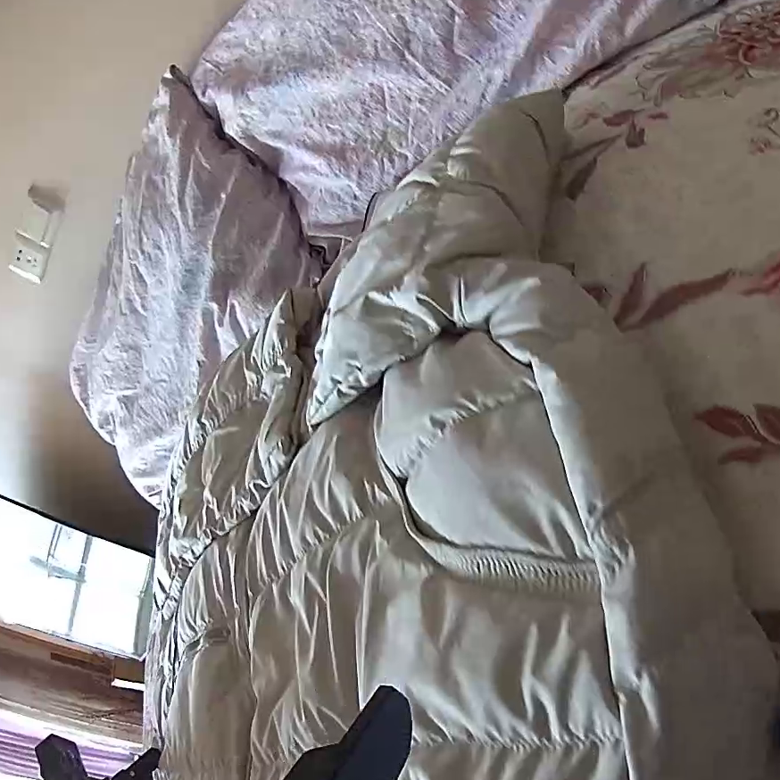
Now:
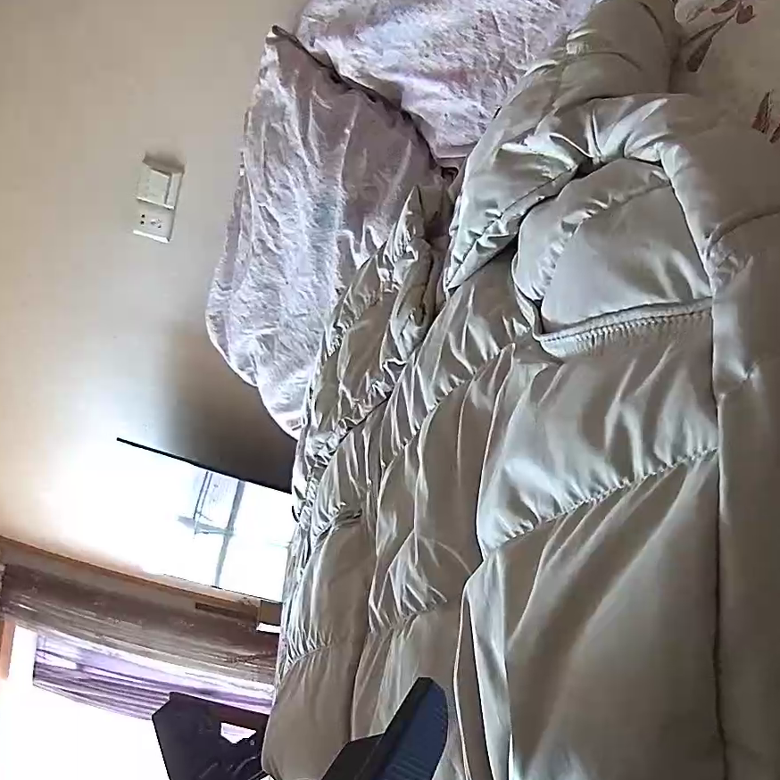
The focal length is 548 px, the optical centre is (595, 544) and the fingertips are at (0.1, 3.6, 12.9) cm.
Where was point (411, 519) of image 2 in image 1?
[290, 672]
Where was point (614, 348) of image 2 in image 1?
[506, 592]
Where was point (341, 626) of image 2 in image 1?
[224, 753]
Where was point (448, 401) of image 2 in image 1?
[314, 553]
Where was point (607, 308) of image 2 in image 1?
[491, 540]
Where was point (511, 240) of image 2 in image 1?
[371, 389]
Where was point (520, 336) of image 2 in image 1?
[383, 506]
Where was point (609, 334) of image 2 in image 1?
[497, 570]
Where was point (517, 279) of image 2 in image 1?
[379, 444]
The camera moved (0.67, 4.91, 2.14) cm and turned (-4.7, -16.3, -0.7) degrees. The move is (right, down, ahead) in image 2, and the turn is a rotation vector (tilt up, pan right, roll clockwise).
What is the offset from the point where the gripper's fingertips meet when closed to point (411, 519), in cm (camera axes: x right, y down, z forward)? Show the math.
In image 1: (290, 672)
Lens distortion: too large to triangulate
Depth ~ 22.9 cm
Right of the camera ~ -8.0 cm
Down from the camera ~ -1.1 cm
Offset = (right, down, depth) - fingertips = (-8.0, -1.1, 22.9) - (0.1, 3.6, 12.9) = (-8.1, -4.7, 10.0) cm
Would the fingertips close on that exact spot? no
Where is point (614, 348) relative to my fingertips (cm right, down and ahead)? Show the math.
In image 1: (506, 592)
Lens distortion: small
With the camera's turn undone = (506, 592) rotated by (4.7, 16.3, 0.7) degrees = (663, 546)
Shift in y = 546 - 348 = 198 px
Pixels from centre = 546 - 544 = 2 px
Depth = (focal length * move down - pixels from centre * move ahead) / shift = (548 * 4.91 - 2 * 2.14) / 198 = (2690.68 - 4.28) / 198 = 2686.4 / 198 = 13.6 cm
Right of the camera ~ 0.5 cm
Down from the camera ~ -5.1 cm
Offset = (right, down, depth) - fingertips = (0.5, -5.1, 13.6) - (0.1, 3.6, 12.9) = (0.4, -8.7, 0.7) cm
Would the fingertips close on that exact spot? no
